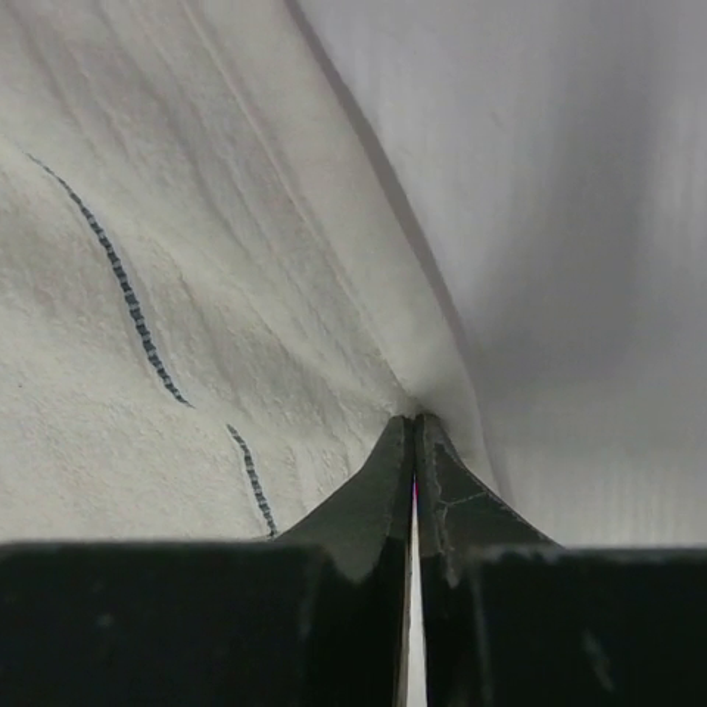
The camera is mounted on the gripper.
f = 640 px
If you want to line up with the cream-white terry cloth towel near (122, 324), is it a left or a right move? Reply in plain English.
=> In this image, the cream-white terry cloth towel near (122, 324) sits on the gripper's left.
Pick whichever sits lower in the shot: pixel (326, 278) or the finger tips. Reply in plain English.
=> The finger tips are lower in the shot.
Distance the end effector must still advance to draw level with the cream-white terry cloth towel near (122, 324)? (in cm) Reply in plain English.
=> The approach depth from the fingertips to the cream-white terry cloth towel near (122, 324) is about 1.7cm.
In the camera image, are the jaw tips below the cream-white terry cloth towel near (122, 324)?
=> Yes.
